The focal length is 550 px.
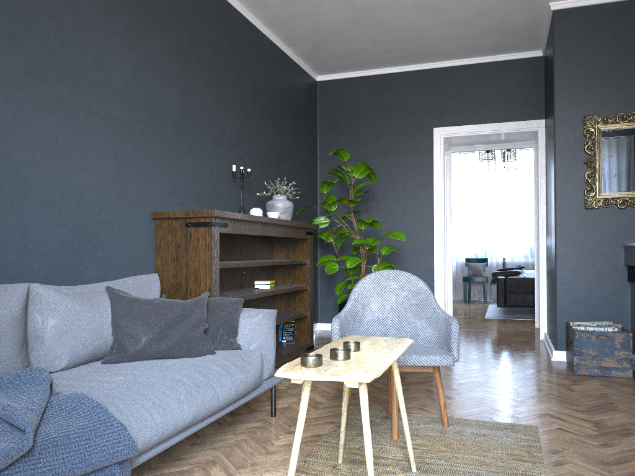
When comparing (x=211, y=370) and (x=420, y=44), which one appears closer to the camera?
(x=211, y=370)

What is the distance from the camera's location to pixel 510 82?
5825 mm

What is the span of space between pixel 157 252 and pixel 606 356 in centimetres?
322

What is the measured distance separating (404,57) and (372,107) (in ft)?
2.20

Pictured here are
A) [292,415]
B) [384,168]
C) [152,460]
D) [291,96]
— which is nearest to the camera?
[152,460]

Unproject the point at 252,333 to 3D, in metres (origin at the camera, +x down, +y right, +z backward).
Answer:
(0.46, -0.35, -2.93)

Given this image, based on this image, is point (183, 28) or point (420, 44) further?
point (420, 44)

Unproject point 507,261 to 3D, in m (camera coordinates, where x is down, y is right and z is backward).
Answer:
(0.27, 3.50, -10.12)

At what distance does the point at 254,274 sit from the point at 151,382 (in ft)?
8.67

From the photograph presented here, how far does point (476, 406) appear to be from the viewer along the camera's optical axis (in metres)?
3.24

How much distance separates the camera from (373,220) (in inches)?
211

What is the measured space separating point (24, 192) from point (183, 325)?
96 centimetres

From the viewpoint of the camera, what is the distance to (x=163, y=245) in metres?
3.46

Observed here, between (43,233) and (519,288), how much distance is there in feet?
20.9

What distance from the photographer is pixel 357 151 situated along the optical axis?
6.36 metres

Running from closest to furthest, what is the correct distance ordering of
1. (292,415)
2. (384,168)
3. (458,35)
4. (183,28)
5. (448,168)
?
(292,415), (183,28), (458,35), (384,168), (448,168)

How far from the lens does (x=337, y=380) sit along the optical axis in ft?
5.34

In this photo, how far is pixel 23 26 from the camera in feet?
8.38

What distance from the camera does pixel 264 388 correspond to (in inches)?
111

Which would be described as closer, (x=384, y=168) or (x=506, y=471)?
(x=506, y=471)

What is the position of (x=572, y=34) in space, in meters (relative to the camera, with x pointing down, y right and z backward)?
(-1.77, 2.13, -4.59)

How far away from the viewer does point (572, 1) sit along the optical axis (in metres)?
4.57

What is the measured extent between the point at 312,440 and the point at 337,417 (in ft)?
1.29
